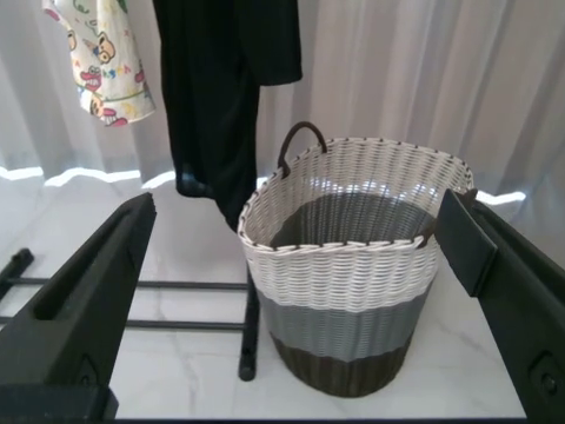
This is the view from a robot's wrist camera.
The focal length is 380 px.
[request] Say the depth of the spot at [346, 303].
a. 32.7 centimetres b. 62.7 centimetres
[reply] b
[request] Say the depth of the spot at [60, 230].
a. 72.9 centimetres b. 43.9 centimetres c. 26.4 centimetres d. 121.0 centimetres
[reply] d
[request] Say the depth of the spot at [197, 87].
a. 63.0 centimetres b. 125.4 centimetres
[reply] a
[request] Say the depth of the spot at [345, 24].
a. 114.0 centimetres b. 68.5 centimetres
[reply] a
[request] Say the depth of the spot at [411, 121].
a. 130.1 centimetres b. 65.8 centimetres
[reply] a
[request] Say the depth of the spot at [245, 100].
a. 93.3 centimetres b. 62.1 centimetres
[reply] b
